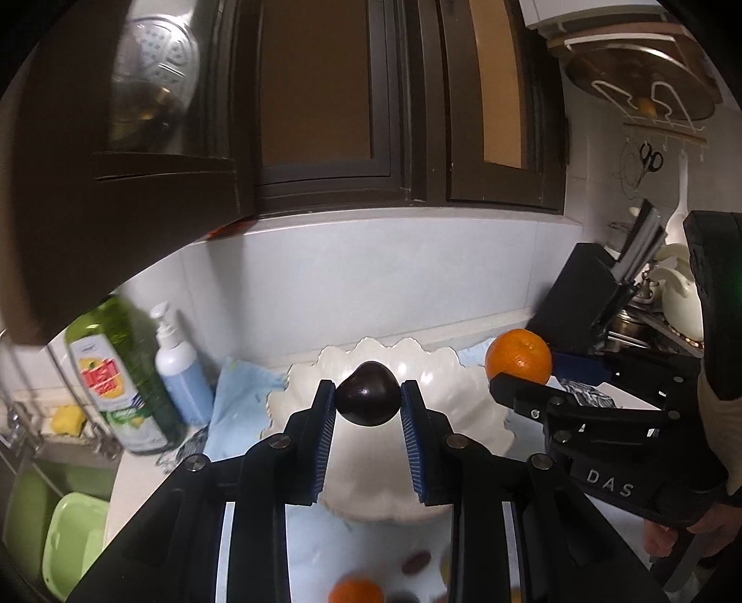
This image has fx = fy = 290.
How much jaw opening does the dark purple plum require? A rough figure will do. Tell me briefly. Roughly 28 millimeters.
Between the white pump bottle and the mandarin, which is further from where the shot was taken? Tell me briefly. The more distant is the white pump bottle.
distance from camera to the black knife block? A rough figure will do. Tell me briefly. 352 millimeters, roughly.
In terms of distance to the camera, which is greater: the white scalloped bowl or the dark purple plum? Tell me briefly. The white scalloped bowl, I'd say.
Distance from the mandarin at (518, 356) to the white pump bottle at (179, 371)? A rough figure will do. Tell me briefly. That's roughly 352 millimeters.
